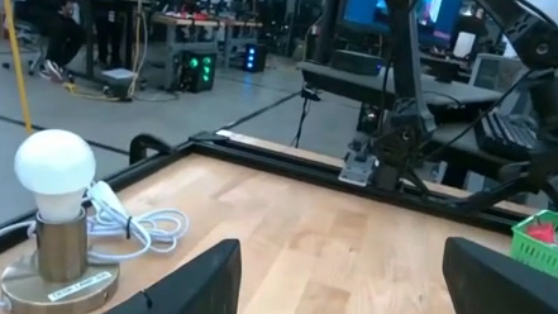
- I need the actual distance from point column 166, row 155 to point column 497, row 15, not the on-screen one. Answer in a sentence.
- They're about 56.2 centimetres apart.
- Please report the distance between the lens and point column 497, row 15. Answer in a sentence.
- It's 57.2 centimetres away.
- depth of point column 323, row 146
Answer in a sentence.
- It's about 361.9 centimetres away.
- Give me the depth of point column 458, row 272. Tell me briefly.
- About 9.4 centimetres.
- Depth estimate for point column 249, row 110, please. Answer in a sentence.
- The depth is 470.6 centimetres.
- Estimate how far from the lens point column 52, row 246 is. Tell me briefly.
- Approximately 36.4 centimetres.
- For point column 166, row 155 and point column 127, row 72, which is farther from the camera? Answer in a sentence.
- That would be point column 127, row 72.
